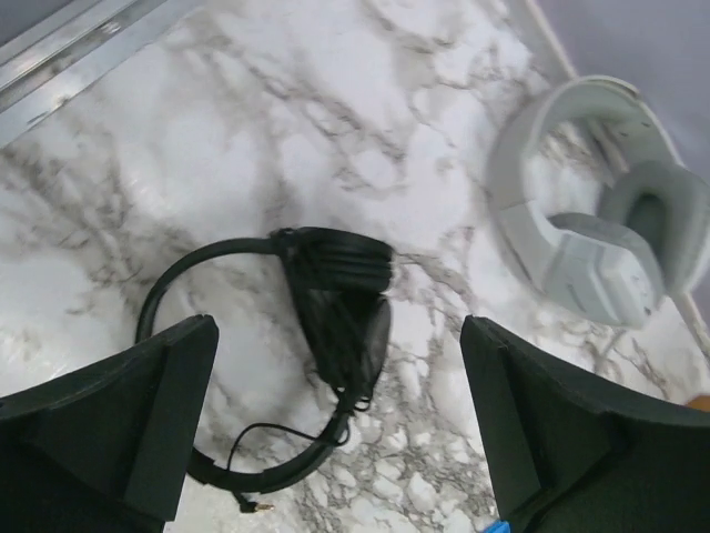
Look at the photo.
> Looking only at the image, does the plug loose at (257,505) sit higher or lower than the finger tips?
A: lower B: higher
A
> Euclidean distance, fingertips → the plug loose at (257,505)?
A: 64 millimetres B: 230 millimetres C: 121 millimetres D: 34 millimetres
B
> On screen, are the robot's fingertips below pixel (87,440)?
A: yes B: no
B
